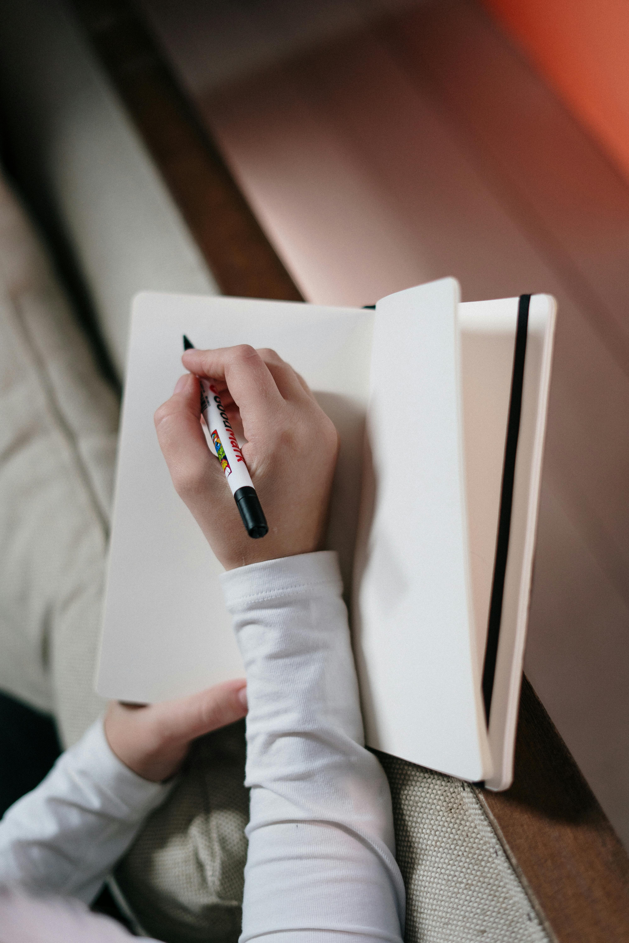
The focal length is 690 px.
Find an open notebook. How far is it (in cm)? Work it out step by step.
Pixel: (384, 508)
Endpoints: (369, 742), (380, 301)
Size in pixels = √((380 - 369)² + (742 - 301)²) = 441 px
Physical size ≈ 20.4 cm
Distance from the camera = focal length × physical size / size in pixels = 690 × 20.4 / 441 = 31.9 cm
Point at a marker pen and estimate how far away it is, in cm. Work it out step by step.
Pixel: (231, 458)
Endpoints: (184, 334), (259, 536)
Size in pixels = √((259 - 184)² + (536 - 334)²) = 215 px
Physical size ≈ 10.4 cm
Distance from the camera = focal length × physical size / size in pixels = 690 × 10.4 / 215 = 33.4 cm
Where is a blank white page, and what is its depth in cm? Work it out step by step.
Pixel: (417, 543)
Endpoints: (409, 290), (428, 766)
Size in pixels = √((428 - 409)² + (766 - 290)²) = 476 px
Physical size ≈ 21.0 cm
Distance from the camera = focal length × physical size / size in pixels = 690 × 21.0 / 476 = 30.4 cm
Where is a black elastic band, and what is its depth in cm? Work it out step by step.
Pixel: (505, 506)
Endpoints: (487, 721), (524, 295)
Size in pixels = √((524 - 487)² + (721 - 295)²) = 428 px
Physical size ≈ 18.3 cm
Distance from the camera = focal length × physical size / size in pixels = 690 × 18.3 / 428 = 29.5 cm
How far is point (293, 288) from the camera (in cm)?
48.9
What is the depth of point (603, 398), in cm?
39.0
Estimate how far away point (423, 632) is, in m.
0.296
